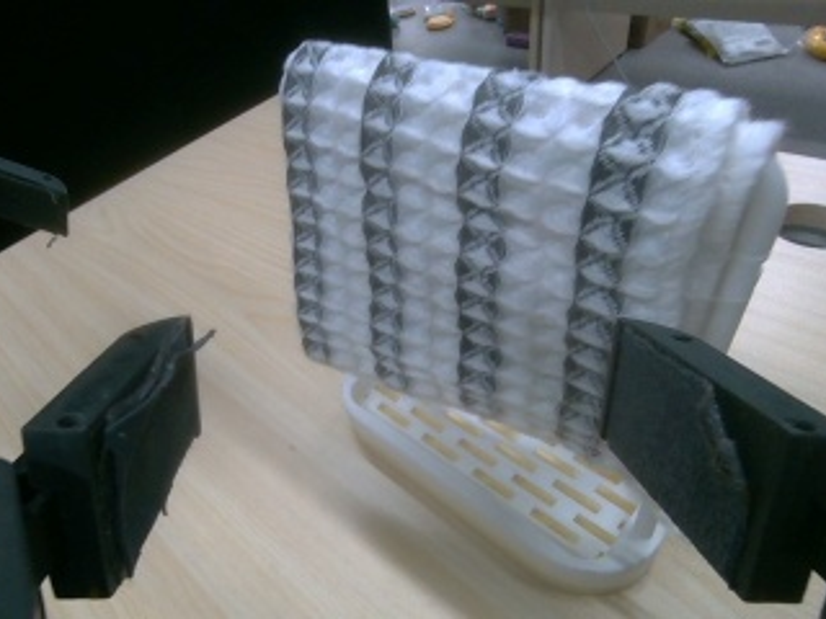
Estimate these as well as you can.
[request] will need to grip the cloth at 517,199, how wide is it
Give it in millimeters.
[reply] About 135 millimeters across.
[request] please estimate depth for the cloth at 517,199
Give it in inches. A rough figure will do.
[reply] Maybe 6 inches.
